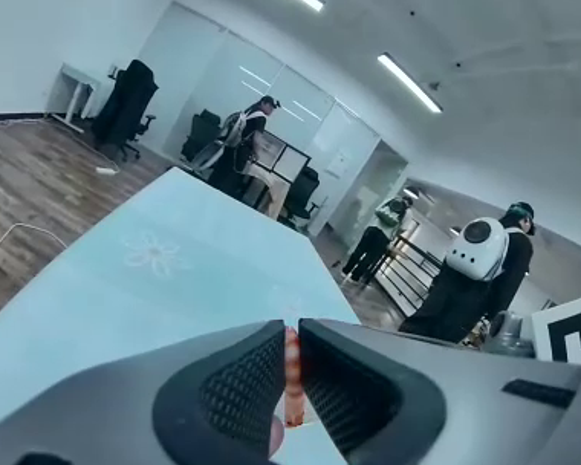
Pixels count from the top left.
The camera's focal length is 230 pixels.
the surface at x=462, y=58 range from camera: 91.6 inches
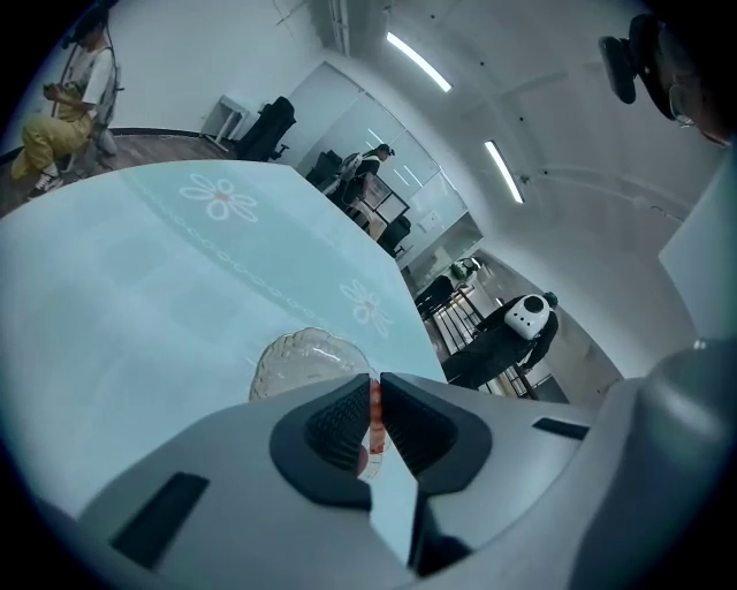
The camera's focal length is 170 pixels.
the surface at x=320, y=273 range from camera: 13.2 inches
